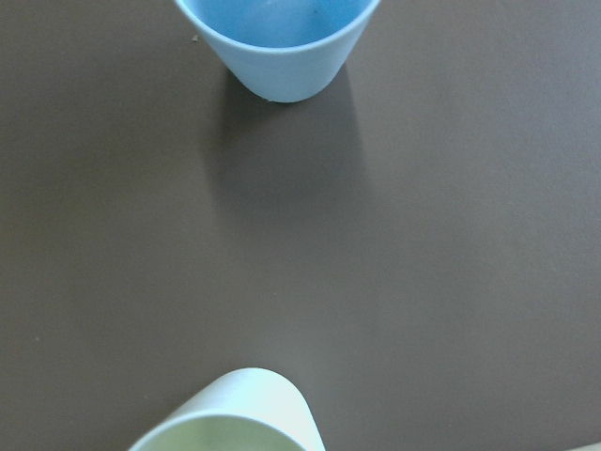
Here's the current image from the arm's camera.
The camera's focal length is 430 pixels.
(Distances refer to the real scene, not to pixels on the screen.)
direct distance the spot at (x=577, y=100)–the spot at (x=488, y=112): 4.5 centimetres
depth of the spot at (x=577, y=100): 21.8 centimetres
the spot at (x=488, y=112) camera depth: 21.8 centimetres
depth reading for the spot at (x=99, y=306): 21.4 centimetres
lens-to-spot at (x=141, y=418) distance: 21.1 centimetres
